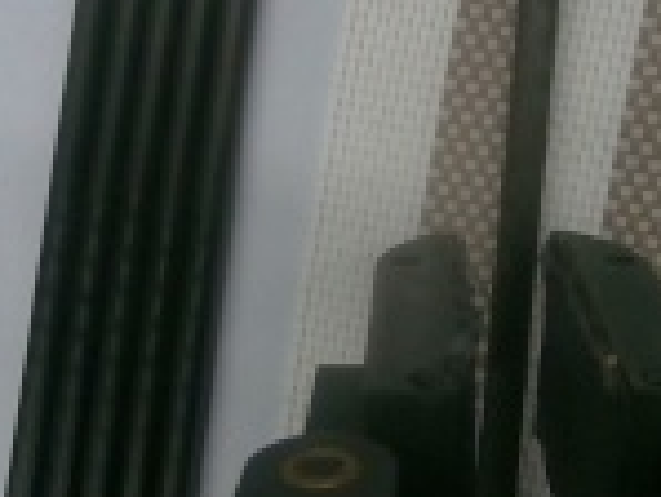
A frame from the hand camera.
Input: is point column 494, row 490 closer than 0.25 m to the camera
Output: yes
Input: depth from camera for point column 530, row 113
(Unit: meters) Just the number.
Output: 0.118
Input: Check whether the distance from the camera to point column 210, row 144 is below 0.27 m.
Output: yes
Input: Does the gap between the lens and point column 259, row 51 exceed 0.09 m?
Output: yes
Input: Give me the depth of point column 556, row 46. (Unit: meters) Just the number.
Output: 0.118
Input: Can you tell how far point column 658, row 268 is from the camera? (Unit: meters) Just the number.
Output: 0.118
